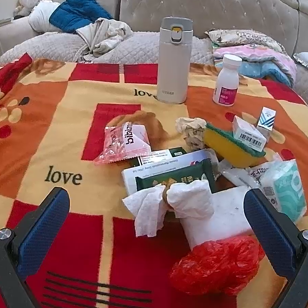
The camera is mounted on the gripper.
would the beige flask @ (173, 61) be more than 9.6 cm across
Answer:
No.
farther from camera: the teal tissue pack @ (285, 188) or the red plastic bag @ (216, 263)? Tell me briefly.
Answer:
That's the teal tissue pack.
Which is closest to the camera between the beige flask @ (173, 61) and the pink snack packet @ (126, 142)? Tell me briefly.
Answer:
The nearer one is the pink snack packet.
